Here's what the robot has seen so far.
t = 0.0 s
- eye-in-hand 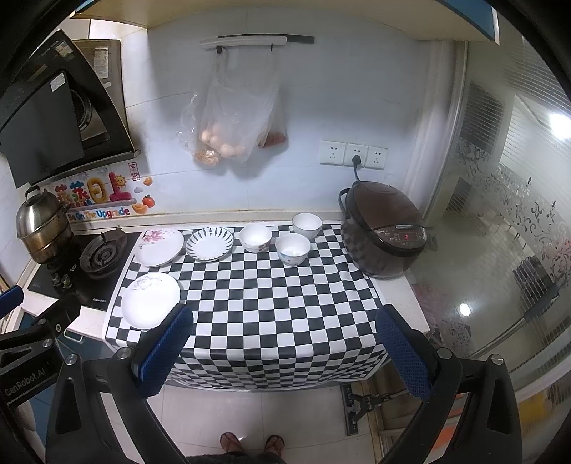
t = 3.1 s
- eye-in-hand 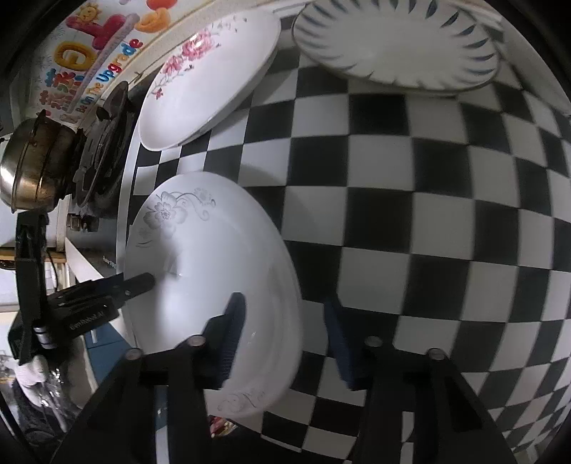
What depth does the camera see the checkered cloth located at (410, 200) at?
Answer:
Maybe 3.9 inches.
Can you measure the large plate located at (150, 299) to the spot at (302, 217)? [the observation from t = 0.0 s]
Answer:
Around 21.7 inches.
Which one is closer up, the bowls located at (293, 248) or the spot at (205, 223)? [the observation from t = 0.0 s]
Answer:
The bowls located at (293, 248) is closer to the camera.
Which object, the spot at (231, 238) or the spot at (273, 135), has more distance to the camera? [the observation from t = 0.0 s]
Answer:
My answer is the spot at (231, 238).
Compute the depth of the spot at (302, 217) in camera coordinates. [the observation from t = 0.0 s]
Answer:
It's roughly 29.2 inches from the lens.
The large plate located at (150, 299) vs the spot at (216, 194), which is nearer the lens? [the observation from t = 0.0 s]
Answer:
The closer one is the large plate located at (150, 299).
